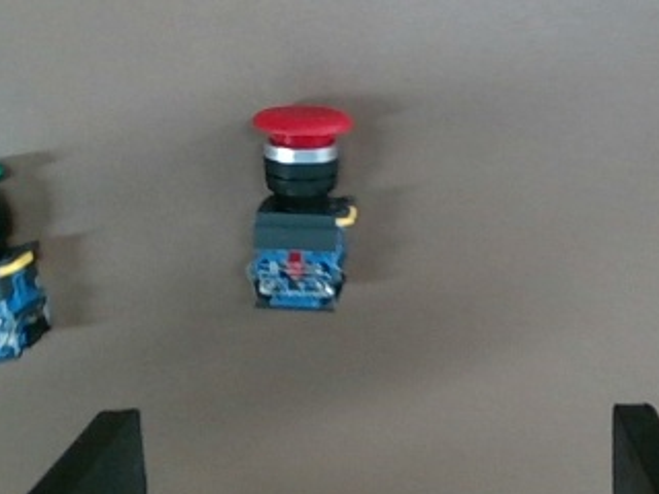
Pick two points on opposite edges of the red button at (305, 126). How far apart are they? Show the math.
Physical size ~ 3.6 cm
Opposite edges: (256, 126), (351, 126)
Apparent size = 351 - 256 = 95 px
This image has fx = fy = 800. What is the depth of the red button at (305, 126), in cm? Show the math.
Depth = focal length * physical size / apparent size = 800 * 3.6 / 95 = 30.3 cm
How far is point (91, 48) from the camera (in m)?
0.328
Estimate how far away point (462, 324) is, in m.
0.345
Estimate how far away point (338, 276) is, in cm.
31.7
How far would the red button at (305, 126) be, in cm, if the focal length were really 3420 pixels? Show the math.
Depth = focal length * physical size / apparent size = 3420 * 3.6 / 95 = 129.6 cm
